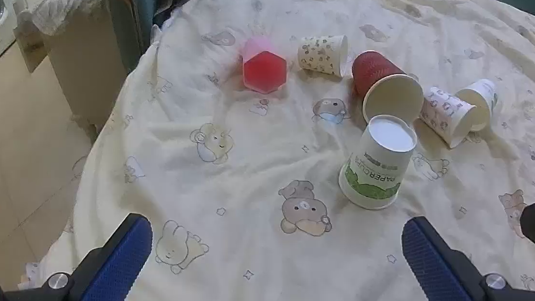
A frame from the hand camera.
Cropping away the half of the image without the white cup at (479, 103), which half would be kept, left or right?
right

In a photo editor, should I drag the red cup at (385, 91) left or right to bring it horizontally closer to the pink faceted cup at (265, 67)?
left

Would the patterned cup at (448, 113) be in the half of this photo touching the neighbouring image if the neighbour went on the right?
yes

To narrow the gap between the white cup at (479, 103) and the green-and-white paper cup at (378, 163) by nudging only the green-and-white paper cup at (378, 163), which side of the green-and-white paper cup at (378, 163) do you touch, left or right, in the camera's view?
left

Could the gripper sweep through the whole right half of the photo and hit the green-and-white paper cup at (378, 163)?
yes

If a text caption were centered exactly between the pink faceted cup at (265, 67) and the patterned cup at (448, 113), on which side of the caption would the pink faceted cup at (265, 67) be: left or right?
left

